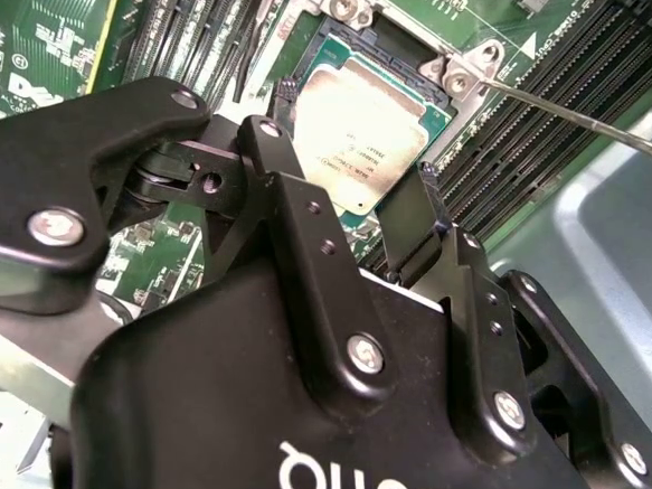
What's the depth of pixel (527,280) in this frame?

Around 12.7 cm

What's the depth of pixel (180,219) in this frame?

Around 19.5 cm

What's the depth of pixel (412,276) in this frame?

Around 13.5 cm

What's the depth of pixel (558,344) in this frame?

Around 11.0 cm

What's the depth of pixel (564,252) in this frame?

Around 17.1 cm

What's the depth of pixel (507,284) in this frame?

Around 12.6 cm

